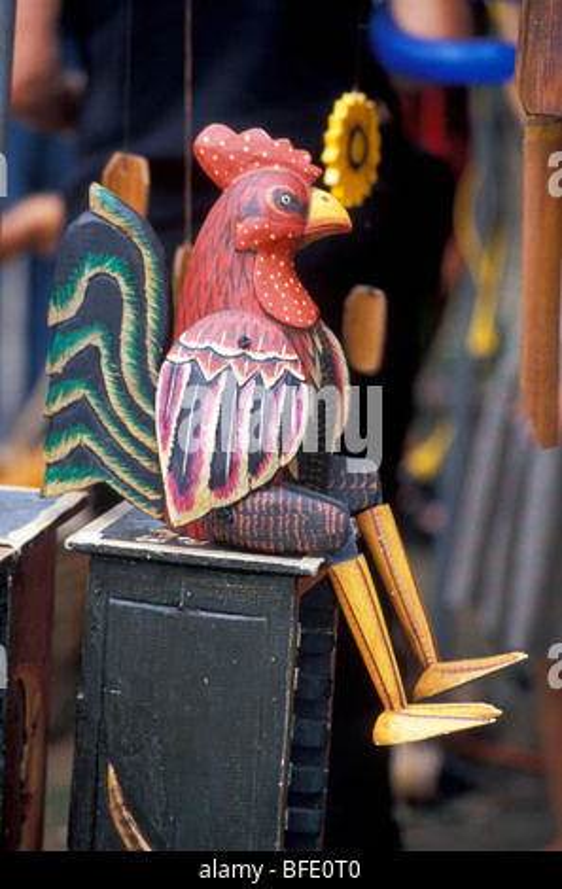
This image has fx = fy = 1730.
**What distance separates the rooster wing at 228,411 from the camera? No need to be exact.**
40 in

**What depth does the camera see the rooster tail feathers at 108,356 at? No need to be exact.**
42 in

**What's the spatial distance between the black wooden box at 201,695 and the rooster leg at 352,592? No need to be exact.**
4 in

**Could you estimate how far the rooster leg at 352,592 is from the camera? No need to be exact.**
41 in

